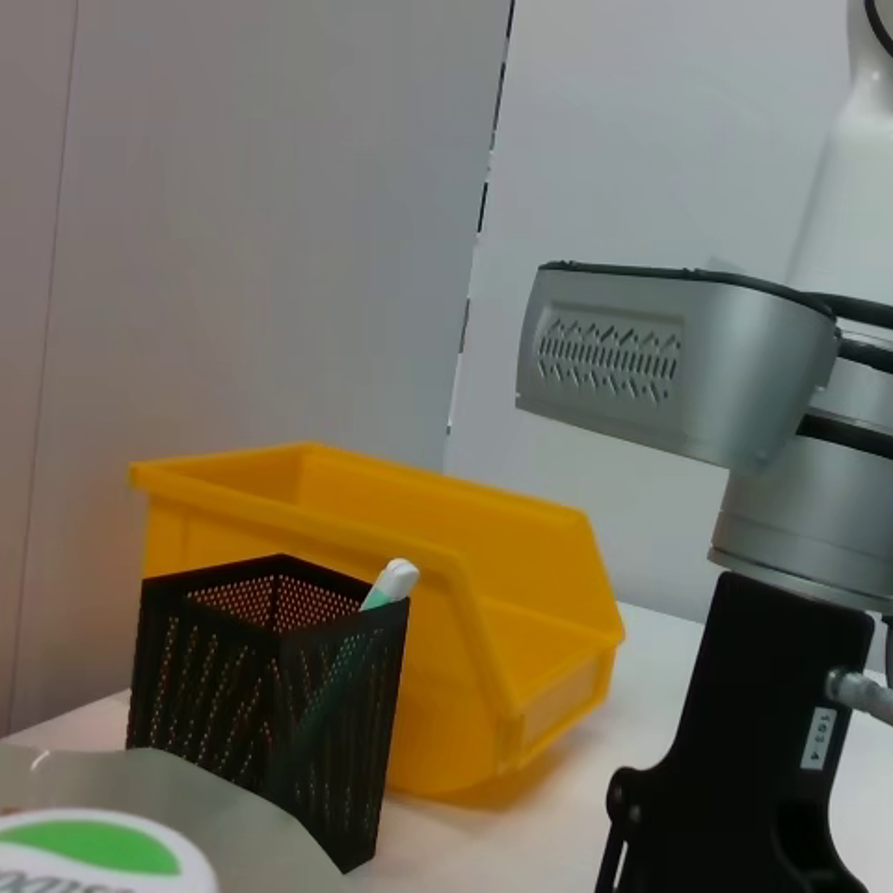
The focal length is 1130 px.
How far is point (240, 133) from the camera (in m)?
0.624
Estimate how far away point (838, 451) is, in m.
0.314
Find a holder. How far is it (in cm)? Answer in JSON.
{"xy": [266, 700], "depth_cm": 39.0}
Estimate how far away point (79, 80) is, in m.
0.521
